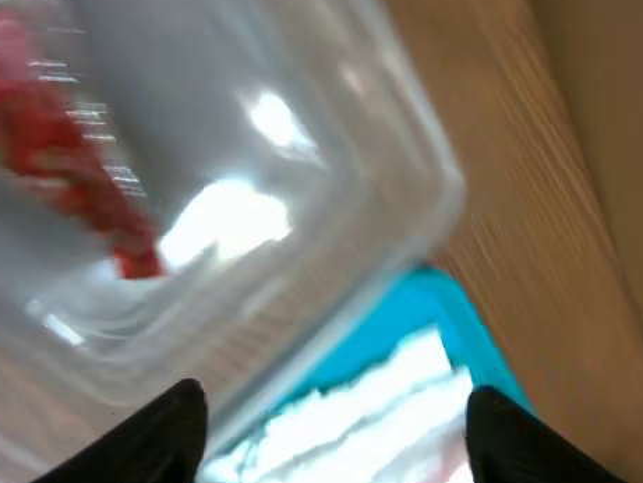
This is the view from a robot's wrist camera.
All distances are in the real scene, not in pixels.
Question: Length of the straight line joining the point at (274, 258) and the point at (268, 99)? Tell me briefly.
Answer: About 8.9 cm.

Question: depth from camera for the point at (268, 99)
Answer in a sentence.
Answer: It's roughly 24.5 cm from the lens.

Question: How far from the camera would you say the point at (274, 258) is? Answer in a sentence.
Answer: The point at (274, 258) sits about 26.8 cm away.

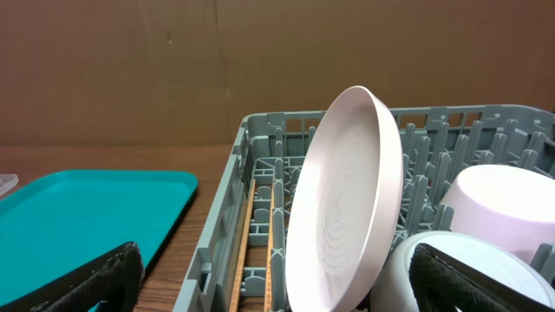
Question: Length of the straight line joining the point at (381, 276) and the point at (395, 139)? Tell me briefly.
Answer: About 10.6 cm.

Question: depth from camera for the point at (395, 139)
Answer in a sentence.
Answer: It's roughly 16.1 cm from the lens.

Question: How far from the camera would you say the point at (381, 276) is? Answer in a sentence.
Answer: The point at (381, 276) sits about 20.2 cm away.

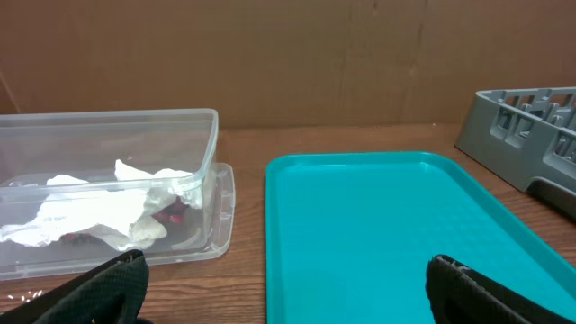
Question: Length of the straight line joining the point at (559, 142) and the point at (456, 216)? Tell me briefly.
Answer: About 17.6 cm.

Question: depth from camera for the point at (456, 216)
Answer in a sentence.
Answer: It's roughly 37.5 cm from the lens.

Question: How far from the camera would you say the point at (103, 272) is? Answer in a sentence.
Answer: The point at (103, 272) sits about 7.4 cm away.

